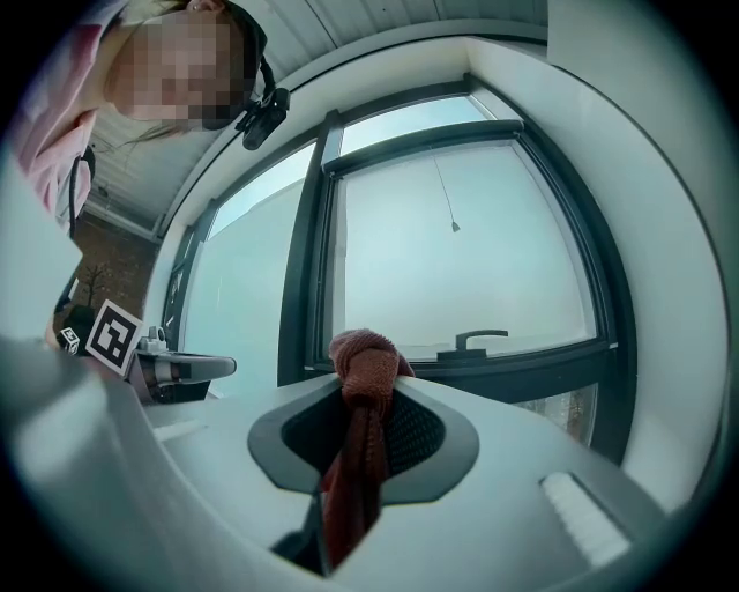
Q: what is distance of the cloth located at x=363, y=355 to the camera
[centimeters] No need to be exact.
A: 9
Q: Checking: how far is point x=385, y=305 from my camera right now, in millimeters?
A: 518
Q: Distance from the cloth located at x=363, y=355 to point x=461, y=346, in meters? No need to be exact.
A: 0.38
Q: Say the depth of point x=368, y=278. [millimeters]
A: 560
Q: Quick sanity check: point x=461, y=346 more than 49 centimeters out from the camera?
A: no
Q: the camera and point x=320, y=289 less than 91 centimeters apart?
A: yes
